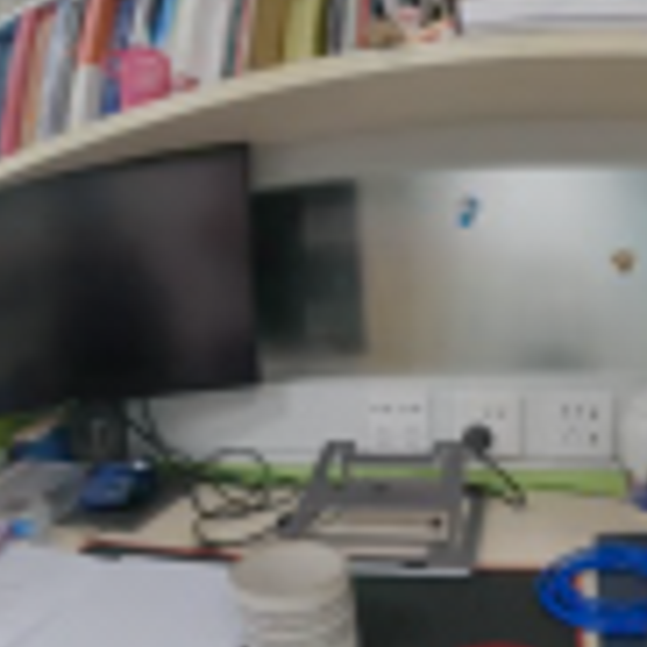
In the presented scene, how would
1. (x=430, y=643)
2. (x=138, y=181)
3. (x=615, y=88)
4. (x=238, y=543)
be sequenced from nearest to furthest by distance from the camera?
(x=430, y=643)
(x=615, y=88)
(x=238, y=543)
(x=138, y=181)

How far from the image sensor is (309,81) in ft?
1.817

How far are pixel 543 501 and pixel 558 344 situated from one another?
0.642 feet

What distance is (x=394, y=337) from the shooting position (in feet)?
2.646

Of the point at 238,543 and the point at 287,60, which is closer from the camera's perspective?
the point at 287,60

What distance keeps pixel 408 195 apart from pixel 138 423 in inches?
20.07

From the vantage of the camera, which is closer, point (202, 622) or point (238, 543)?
point (202, 622)

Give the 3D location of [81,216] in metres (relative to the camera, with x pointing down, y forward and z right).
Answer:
(-0.156, 0.798, -0.335)

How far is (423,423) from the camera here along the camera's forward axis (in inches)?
30.28

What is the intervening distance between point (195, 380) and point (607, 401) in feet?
1.716

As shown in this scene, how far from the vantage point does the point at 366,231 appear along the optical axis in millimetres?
808

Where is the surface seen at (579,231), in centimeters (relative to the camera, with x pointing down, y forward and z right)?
(-12.2, 71.1, 30.3)

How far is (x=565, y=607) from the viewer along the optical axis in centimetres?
44.2

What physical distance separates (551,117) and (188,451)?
67.7 cm

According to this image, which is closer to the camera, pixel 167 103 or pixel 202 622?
pixel 202 622

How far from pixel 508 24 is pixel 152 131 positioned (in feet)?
1.292

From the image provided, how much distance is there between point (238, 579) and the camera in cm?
42.1

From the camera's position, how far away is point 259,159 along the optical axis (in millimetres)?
839

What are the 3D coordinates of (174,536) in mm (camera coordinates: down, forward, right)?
(247, 715, -191)

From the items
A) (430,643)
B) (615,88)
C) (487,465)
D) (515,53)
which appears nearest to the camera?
(430,643)

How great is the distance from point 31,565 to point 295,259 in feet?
1.682

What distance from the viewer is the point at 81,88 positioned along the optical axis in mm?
723

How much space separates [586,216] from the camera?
2.320 feet
